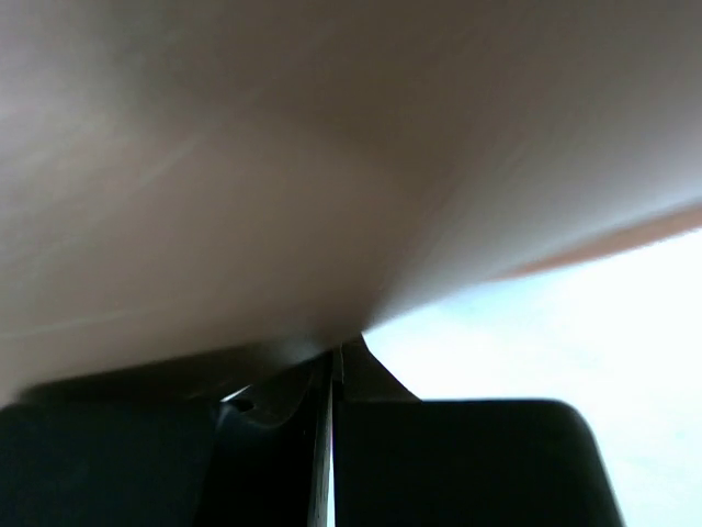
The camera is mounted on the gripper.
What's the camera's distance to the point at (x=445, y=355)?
It's 23.7cm away.

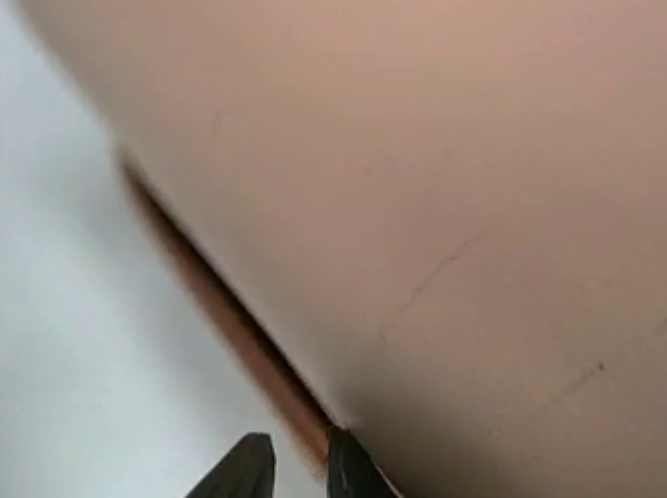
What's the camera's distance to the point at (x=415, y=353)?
It's 11.5cm away.

